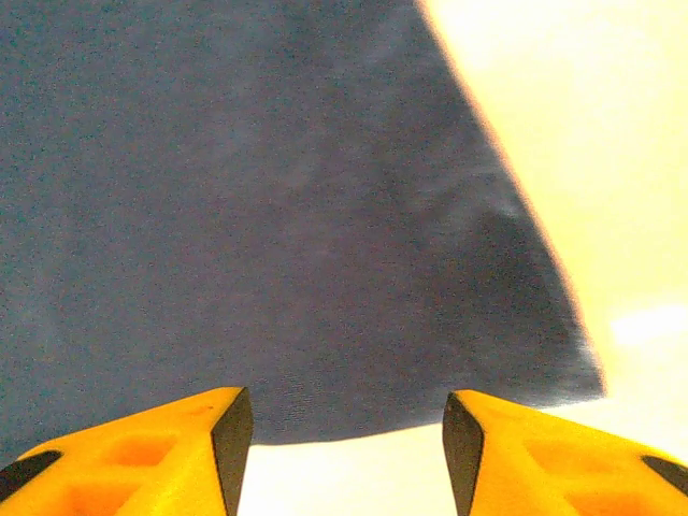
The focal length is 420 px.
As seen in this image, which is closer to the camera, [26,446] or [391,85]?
[391,85]

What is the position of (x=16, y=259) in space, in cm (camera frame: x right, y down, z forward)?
(-14.1, 0.1, 18.2)

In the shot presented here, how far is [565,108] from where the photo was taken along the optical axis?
99 mm

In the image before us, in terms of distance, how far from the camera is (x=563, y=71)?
0.097m

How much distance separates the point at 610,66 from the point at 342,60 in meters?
0.063

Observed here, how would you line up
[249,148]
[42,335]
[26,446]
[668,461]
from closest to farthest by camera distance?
[668,461] → [249,148] → [42,335] → [26,446]

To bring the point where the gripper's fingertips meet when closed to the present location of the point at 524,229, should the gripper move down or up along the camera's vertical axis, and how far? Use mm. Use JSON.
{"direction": "up", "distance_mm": 41}

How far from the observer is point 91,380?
0.190m

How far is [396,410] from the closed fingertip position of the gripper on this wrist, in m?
0.053

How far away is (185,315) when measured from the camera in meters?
0.159

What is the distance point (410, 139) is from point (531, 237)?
0.041m

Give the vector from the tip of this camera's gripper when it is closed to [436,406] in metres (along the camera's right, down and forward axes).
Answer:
(0.029, 0.014, 0.041)

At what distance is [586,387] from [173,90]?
151mm

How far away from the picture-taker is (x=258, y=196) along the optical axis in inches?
5.24

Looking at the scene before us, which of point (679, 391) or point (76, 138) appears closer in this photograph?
point (679, 391)

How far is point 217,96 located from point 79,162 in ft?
0.215

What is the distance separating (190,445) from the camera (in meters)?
0.066

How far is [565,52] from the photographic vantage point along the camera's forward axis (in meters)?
0.095

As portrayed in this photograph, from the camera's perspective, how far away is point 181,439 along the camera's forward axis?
0.224ft

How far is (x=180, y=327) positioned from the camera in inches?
6.36

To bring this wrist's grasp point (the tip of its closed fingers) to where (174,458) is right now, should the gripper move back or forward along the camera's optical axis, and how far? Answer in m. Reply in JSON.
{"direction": "back", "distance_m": 0.032}

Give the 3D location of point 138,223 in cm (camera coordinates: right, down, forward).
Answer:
(-7.4, -1.3, 15.3)

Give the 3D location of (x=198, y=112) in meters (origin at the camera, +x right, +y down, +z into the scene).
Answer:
(-0.045, -0.045, 0.131)

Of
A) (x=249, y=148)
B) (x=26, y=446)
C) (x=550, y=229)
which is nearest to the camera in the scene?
(x=550, y=229)

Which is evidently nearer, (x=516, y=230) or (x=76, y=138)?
(x=516, y=230)

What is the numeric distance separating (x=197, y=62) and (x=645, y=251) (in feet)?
0.436
